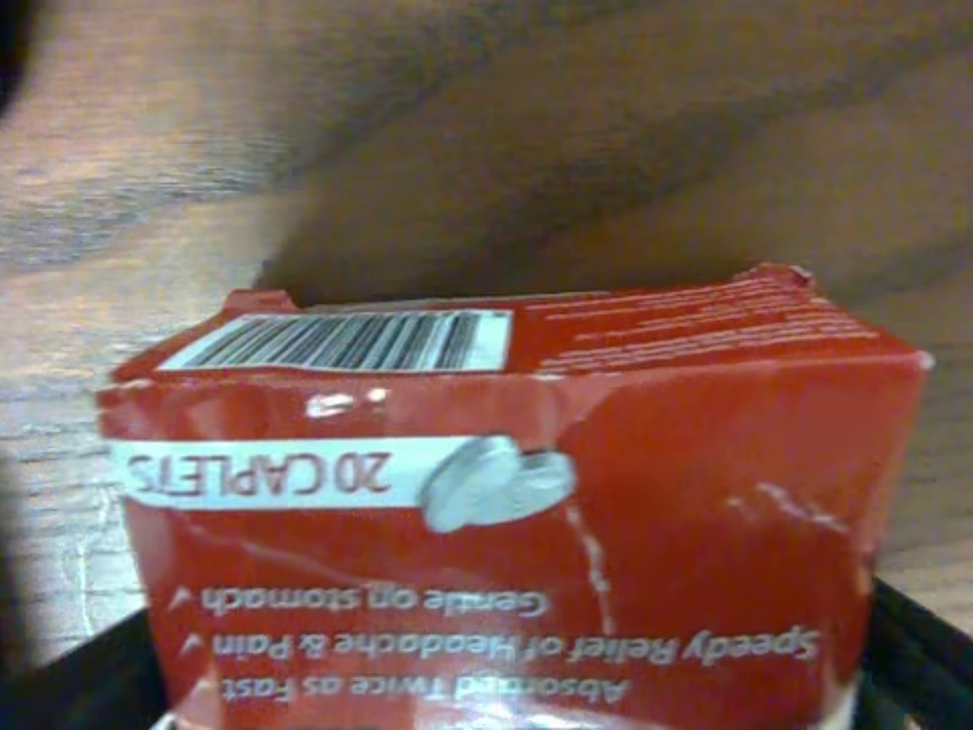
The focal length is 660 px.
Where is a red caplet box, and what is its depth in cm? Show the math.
Location: (503, 514)
Edge pixels: (126, 509), (888, 495)
Span in the image = √((888 - 126)² + (509 - 495)²) = 762 px
Physical span ≈ 6.9 cm
Depth = focal length × physical span / span in the image = 660 × 6.9 / 762 = 6.0 cm
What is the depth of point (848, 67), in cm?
7.5
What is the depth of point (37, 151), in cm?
7.9
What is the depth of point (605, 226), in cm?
8.1
